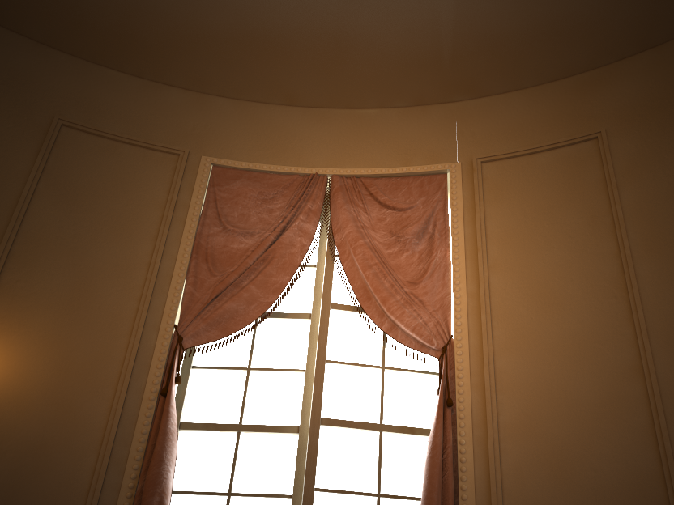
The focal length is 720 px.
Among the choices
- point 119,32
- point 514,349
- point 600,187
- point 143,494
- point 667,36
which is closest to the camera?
point 143,494

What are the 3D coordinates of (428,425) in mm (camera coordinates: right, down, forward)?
(422, 801, 3279)

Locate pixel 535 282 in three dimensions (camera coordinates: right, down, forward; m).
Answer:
(0.93, 0.14, 3.32)

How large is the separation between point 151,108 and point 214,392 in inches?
66.8

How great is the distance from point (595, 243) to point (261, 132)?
78.0 inches

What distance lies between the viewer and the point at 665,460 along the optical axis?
261cm

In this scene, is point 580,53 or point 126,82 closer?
point 580,53

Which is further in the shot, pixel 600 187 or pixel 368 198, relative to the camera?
pixel 368 198

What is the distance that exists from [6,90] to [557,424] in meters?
3.19

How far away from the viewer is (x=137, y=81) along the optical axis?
4.25m

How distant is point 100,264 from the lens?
3500 mm

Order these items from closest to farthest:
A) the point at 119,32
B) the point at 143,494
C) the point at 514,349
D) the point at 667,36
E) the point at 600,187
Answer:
the point at 143,494
the point at 514,349
the point at 600,187
the point at 667,36
the point at 119,32

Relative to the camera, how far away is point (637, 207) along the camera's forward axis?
10.9 feet

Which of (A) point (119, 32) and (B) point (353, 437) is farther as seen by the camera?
(A) point (119, 32)

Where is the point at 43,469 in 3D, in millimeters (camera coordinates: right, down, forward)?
(-1168, 867, 2897)

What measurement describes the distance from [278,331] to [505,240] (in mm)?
1226

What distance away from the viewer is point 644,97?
367cm

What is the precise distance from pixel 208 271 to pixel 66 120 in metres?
1.15

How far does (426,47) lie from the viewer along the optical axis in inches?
155

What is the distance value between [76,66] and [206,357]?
6.05 ft

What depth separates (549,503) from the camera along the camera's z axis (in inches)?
106

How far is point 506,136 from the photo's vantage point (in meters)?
3.93

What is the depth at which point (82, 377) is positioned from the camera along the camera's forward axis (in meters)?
3.16
